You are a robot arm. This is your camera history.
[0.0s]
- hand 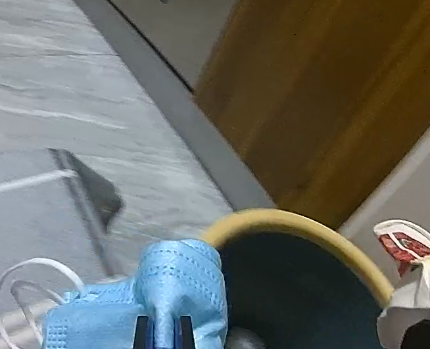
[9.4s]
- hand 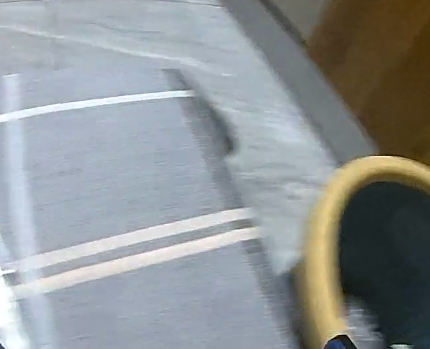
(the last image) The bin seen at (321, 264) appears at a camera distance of 218 mm.
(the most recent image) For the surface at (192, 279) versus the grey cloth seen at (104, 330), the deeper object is the surface at (192, 279).
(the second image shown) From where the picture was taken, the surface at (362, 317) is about 409 mm away.
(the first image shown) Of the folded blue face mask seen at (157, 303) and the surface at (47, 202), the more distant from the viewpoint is the surface at (47, 202).
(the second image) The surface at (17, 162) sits 236 mm from the camera.
